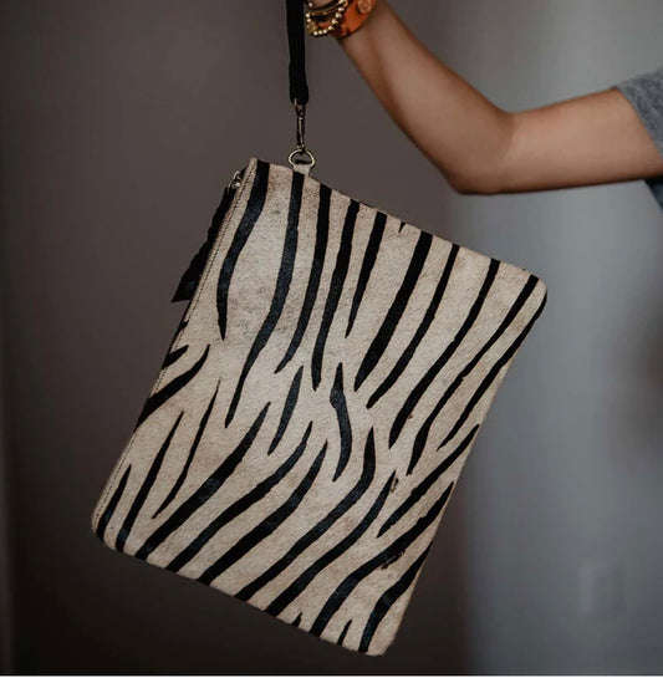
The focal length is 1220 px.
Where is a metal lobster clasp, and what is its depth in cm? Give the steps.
Position in the image: (301, 151)
Edges: (295, 100), (304, 173)
Size in the image = √((304 - 295)² + (173 - 100)²) = 74 px
Actual size ≈ 5.4 cm
Distance = focal length × actual size / size in the image = 1220 × 5.4 / 74 = 89.0 cm
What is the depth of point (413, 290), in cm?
87.5
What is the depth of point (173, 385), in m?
0.846
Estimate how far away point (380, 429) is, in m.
0.881
